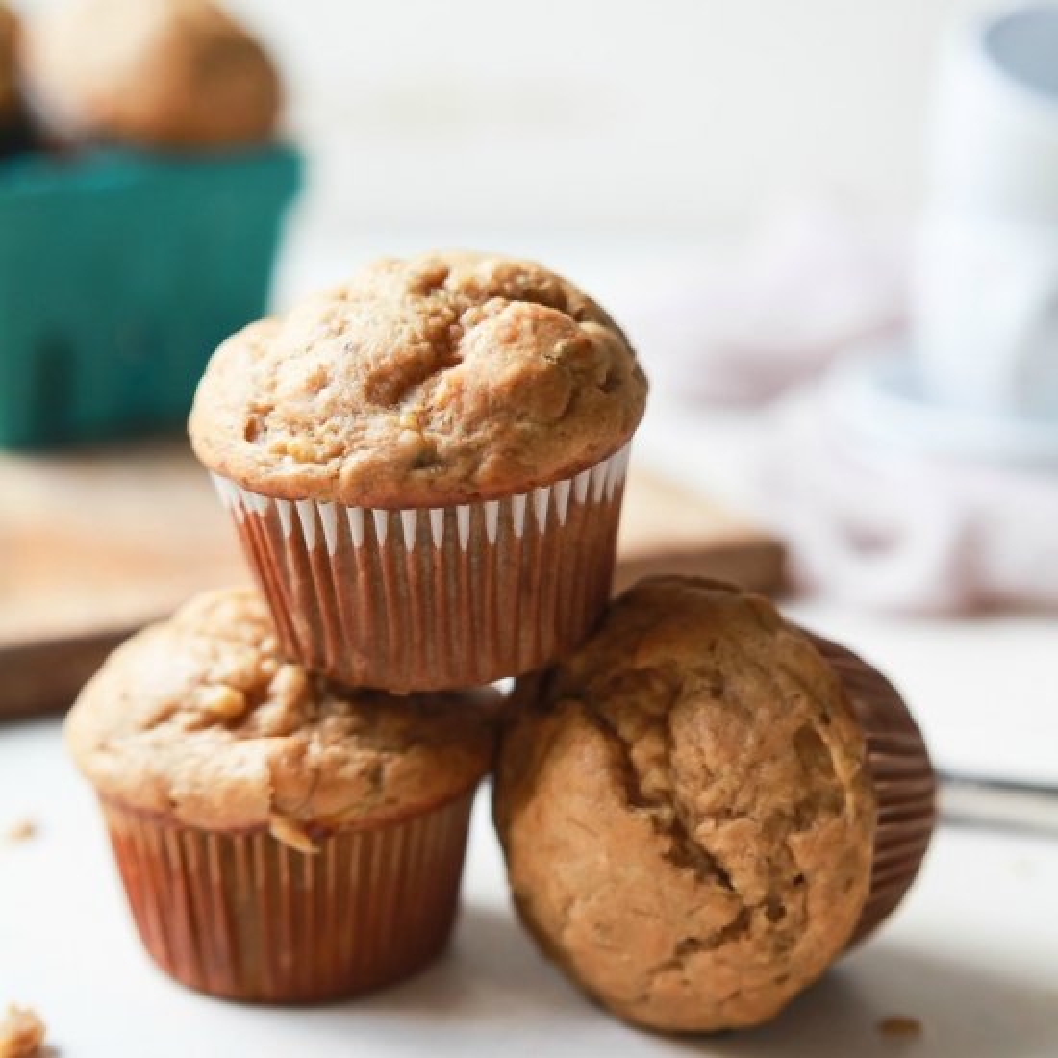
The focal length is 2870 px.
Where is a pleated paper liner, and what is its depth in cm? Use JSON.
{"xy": [435, 581], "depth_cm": 42.8}
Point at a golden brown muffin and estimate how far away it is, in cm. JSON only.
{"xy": [687, 808], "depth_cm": 42.6}
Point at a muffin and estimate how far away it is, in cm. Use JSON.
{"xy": [426, 468], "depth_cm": 41.5}
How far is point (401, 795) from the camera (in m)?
0.440
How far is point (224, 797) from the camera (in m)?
0.433
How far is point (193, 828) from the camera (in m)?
0.436
